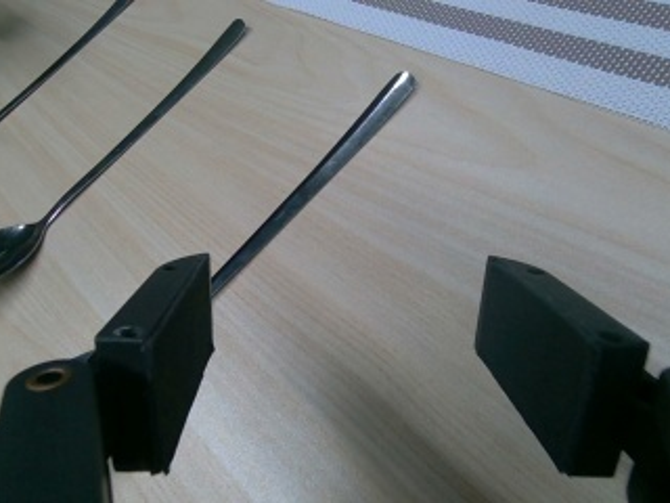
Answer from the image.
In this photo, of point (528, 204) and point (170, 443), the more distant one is point (528, 204).
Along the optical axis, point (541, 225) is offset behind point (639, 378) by 71 millimeters.
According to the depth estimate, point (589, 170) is 143 millimeters from the camera.
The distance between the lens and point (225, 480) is 127 millimeters.
